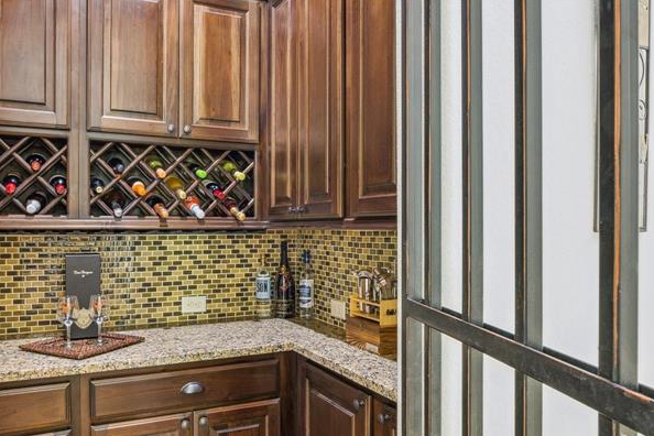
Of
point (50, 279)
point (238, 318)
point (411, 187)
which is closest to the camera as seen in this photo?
point (411, 187)

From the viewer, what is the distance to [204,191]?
8.42ft

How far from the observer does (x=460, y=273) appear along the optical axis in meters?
1.03

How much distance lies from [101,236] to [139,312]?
432mm

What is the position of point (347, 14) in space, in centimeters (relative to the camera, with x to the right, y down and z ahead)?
(7, -78, 200)

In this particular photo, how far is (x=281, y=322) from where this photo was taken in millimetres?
2794

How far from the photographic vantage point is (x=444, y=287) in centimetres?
105

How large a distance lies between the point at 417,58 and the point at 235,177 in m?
1.66

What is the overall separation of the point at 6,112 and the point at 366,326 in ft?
5.77

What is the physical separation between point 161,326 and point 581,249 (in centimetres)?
221

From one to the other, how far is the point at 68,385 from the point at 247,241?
48.2 inches

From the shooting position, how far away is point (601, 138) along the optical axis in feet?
2.03

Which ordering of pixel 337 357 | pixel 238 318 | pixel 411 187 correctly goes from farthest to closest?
1. pixel 238 318
2. pixel 337 357
3. pixel 411 187

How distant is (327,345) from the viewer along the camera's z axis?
2242 millimetres

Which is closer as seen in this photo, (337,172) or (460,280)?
(460,280)

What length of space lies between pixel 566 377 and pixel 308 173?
5.55 feet

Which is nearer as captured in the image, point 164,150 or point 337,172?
point 337,172

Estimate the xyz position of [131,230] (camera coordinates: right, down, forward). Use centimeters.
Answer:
(-92, 6, 236)

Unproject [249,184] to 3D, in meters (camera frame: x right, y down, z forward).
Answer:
(-0.41, -0.18, 2.70)

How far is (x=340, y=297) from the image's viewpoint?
2640 millimetres

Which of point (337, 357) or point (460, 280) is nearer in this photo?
point (460, 280)

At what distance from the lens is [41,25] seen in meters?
2.15

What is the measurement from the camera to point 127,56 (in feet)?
7.61
